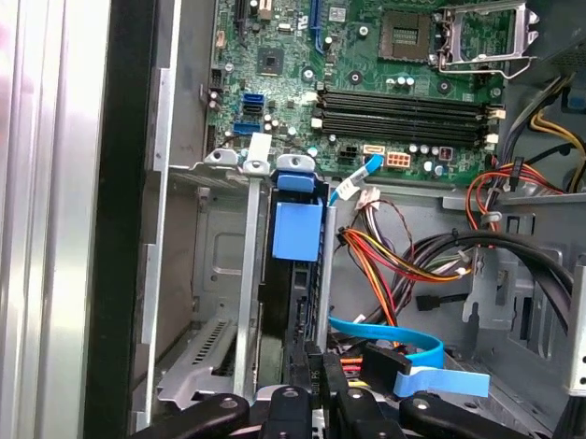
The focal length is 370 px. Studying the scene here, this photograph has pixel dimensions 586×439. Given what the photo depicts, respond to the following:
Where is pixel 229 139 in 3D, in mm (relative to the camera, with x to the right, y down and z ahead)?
(-53, -66, 306)

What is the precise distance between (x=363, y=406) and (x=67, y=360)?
33.3 centimetres

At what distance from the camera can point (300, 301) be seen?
0.582ft

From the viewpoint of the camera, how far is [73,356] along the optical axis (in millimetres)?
333

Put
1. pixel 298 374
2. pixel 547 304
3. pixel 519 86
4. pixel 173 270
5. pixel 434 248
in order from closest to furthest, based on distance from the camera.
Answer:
pixel 298 374
pixel 173 270
pixel 434 248
pixel 547 304
pixel 519 86

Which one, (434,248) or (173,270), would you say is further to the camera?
(434,248)

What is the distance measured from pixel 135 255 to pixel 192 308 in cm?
16.9

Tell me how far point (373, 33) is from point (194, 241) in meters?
0.23

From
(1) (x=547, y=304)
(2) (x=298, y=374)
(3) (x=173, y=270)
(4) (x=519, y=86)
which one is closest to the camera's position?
(2) (x=298, y=374)

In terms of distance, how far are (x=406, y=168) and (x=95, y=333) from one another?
0.25m

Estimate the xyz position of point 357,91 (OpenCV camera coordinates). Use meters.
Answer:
(0.054, -0.107, 0.309)

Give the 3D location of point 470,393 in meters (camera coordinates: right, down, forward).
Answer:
(0.061, 0.060, 0.125)

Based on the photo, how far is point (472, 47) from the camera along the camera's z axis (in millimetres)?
308

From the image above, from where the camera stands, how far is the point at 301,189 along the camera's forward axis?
16.6 centimetres

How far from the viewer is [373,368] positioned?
127 millimetres

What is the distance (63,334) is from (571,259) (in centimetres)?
40.1

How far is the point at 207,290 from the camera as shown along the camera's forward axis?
32.6cm

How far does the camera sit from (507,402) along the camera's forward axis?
0.24m

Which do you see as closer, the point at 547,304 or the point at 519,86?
the point at 547,304

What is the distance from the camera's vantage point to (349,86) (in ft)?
1.02

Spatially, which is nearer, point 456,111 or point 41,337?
point 456,111

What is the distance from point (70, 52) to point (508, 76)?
1.226ft

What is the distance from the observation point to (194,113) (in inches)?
10.89
